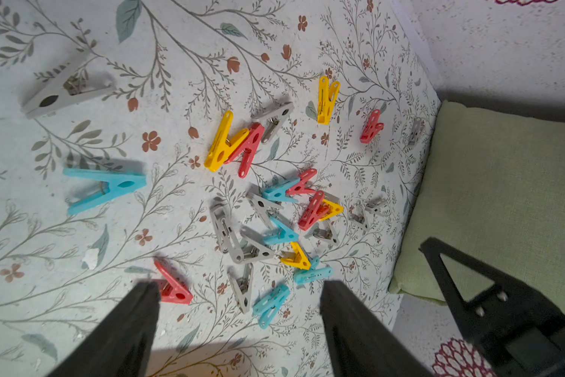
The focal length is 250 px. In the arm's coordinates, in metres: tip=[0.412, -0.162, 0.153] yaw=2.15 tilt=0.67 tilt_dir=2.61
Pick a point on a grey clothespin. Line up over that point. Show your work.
Grey clothespin: at (54, 98)
Going straight down, the gripper lands at: (143, 187)
Gap right in the picture ≈ -0.052 m
Gap up in the picture ≈ 0.070 m
Picture right, in the arm's axes = (cos(yaw), sin(yaw)) = (cos(2.15), sin(2.15)) = (-0.547, 0.837)
Picture up, in the arm's axes = (-sin(yaw), cos(yaw)) = (-0.837, -0.547)
Move = gap right · picture right + gap up · picture up = -0.052 · (-0.547, 0.837) + 0.070 · (-0.837, -0.547) = (-0.030, -0.082) m
New position = tip + move = (0.412, -0.162) + (-0.030, -0.082) = (0.382, -0.244) m
Distance to move = √((-0.030)² + (-0.082)²) = 0.087 m
Already lined up (within 0.02 m)? 0.087 ≥ 0.02, so no
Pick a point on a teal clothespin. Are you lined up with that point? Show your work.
Teal clothespin: at (284, 235)
Going straight down, the gripper lands at: (143, 187)
Gap right in the picture ≈ 0.160 m
Gap up in the picture ≈ -0.089 m
Picture right, in the arm's axes = (cos(yaw), sin(yaw)) = (cos(2.15), sin(2.15)) = (-0.547, 0.837)
Picture up, in the arm's axes = (-sin(yaw), cos(yaw)) = (-0.837, -0.547)
Move = gap right · picture right + gap up · picture up = 0.160 · (-0.547, 0.837) + (-0.089) · (-0.837, -0.547) = (-0.013, 0.183) m
New position = tip + move = (0.412, -0.162) + (-0.013, 0.183) = (0.399, 0.021) m
Distance to move = √((-0.013)² + 0.183²) = 0.183 m
Lined up (within 0.02 m)? 0.183 ≥ 0.02, so no
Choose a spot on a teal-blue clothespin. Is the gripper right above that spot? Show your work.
Teal-blue clothespin: at (269, 303)
Going straight down, the gripper lands at: (143, 187)
Gap right in the picture ≈ 0.137 m
Gap up in the picture ≈ -0.170 m
Picture right, in the arm's axes = (cos(yaw), sin(yaw)) = (cos(2.15), sin(2.15)) = (-0.547, 0.837)
Picture up, in the arm's axes = (-sin(yaw), cos(yaw)) = (-0.837, -0.547)
Move = gap right · picture right + gap up · picture up = 0.137 · (-0.547, 0.837) + (-0.170) · (-0.837, -0.547) = (0.067, 0.208) m
New position = tip + move = (0.412, -0.162) + (0.067, 0.208) = (0.479, 0.046) m
Distance to move = √(0.067² + 0.208²) = 0.219 m
Lined up (within 0.02 m)? 0.219 ≥ 0.02, so no
